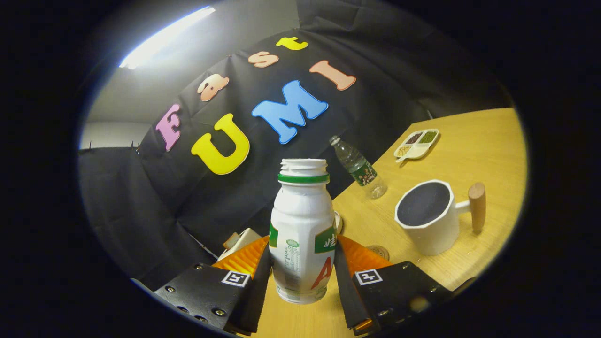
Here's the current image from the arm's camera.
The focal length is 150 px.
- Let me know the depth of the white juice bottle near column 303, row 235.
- 3.7 in.
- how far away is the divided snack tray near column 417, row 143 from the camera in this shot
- 16.2 in.
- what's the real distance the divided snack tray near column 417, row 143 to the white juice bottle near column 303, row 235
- 20.5 in.
